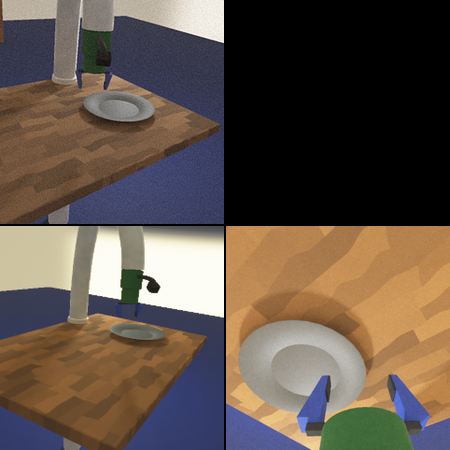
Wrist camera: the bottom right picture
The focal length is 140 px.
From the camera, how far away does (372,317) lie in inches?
8.21

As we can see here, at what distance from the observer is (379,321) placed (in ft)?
0.692

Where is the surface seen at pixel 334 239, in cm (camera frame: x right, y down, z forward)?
(-0.3, -11.6, 16.6)

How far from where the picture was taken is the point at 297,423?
356 millimetres

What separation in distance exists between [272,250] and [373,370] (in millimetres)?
236

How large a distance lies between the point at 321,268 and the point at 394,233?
0.096m

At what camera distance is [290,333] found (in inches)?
8.63

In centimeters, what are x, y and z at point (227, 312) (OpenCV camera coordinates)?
(-16.2, -3.7, 22.3)

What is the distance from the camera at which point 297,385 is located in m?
0.285

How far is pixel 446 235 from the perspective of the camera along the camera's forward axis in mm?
152

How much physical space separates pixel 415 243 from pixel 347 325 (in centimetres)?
13.6

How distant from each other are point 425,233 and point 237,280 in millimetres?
244

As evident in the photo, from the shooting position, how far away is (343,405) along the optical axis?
289 mm

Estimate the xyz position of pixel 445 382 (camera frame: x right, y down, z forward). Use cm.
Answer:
(21.8, 9.2, 26.3)

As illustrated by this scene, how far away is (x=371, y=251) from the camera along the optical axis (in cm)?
16.8

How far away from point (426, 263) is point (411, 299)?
1.82 inches

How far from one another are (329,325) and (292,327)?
0.055 m

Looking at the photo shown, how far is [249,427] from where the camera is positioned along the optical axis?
1628 millimetres
